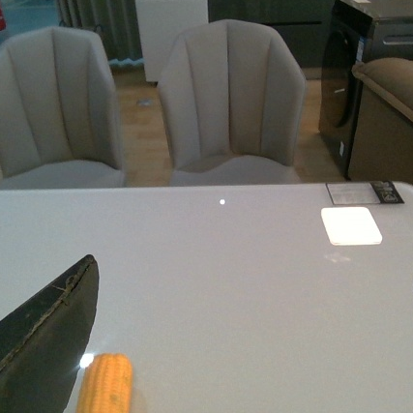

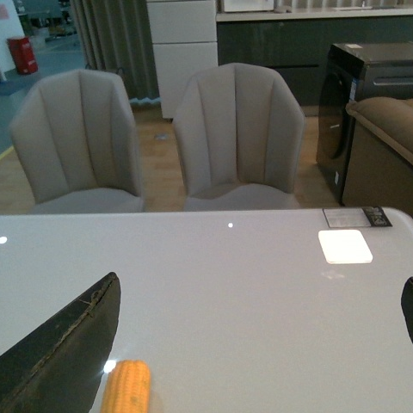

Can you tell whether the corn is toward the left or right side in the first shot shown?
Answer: left
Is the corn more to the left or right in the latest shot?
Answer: left
